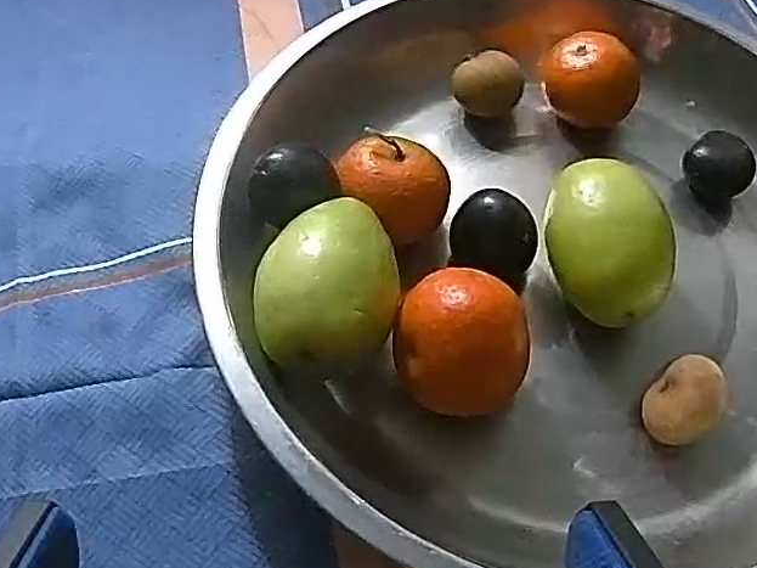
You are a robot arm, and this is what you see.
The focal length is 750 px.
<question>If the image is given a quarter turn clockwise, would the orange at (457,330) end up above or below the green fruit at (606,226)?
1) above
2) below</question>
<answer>1</answer>
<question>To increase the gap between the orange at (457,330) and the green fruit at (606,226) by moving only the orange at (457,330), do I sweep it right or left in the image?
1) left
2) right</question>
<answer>1</answer>
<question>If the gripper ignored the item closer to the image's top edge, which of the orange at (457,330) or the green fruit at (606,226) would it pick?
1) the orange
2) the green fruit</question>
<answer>1</answer>
